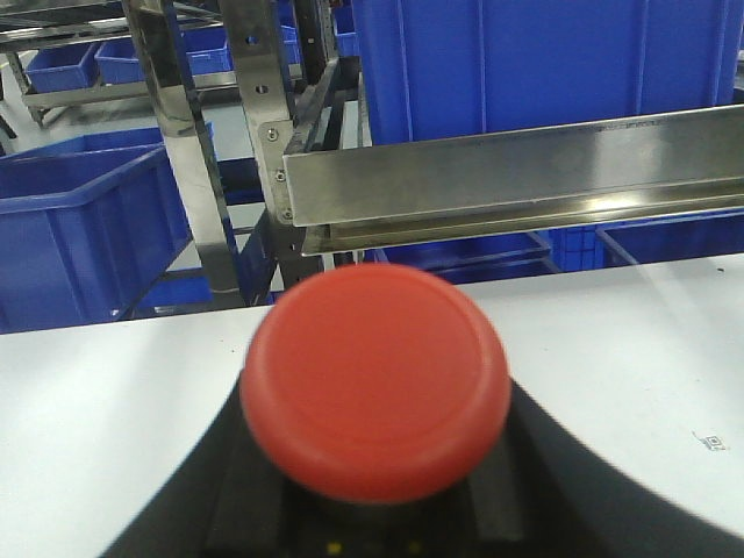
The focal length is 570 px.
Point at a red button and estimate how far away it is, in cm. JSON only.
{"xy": [376, 384], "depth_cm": 8.2}
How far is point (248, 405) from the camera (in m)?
0.08
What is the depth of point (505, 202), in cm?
54.0
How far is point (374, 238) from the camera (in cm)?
57.4
